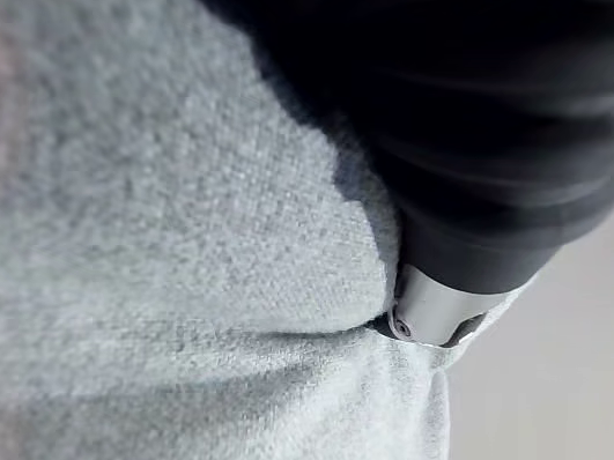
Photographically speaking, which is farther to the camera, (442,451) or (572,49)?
(442,451)

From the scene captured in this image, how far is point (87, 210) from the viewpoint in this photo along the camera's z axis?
6.4cm

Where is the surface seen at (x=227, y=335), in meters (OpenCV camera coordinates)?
(-0.019, 0.025, 0.084)

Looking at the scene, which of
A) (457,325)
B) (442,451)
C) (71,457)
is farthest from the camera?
(442,451)

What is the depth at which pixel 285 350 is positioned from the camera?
85 mm

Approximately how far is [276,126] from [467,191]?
0.141 feet

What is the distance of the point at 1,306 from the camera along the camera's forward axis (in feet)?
0.214

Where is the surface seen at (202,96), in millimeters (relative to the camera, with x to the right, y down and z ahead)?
(-19, -24, 64)

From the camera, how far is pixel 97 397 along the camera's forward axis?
0.254ft

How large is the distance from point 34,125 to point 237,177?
0.108 feet

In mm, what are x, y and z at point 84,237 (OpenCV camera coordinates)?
(-40, 1, 66)

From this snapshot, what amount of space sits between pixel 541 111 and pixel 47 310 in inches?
3.87

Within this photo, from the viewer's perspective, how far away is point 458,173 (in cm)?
7.0

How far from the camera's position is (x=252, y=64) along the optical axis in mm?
67

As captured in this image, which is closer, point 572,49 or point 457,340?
point 572,49

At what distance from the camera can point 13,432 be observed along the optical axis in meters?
0.067

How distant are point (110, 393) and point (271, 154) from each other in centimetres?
6.3

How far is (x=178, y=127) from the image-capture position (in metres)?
0.064

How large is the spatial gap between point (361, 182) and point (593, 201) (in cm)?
5.2

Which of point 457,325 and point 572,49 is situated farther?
point 457,325

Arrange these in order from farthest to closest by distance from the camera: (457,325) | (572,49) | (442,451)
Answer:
(442,451) > (457,325) > (572,49)

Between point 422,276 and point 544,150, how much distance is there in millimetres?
39

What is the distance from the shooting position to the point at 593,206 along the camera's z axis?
0.250 ft
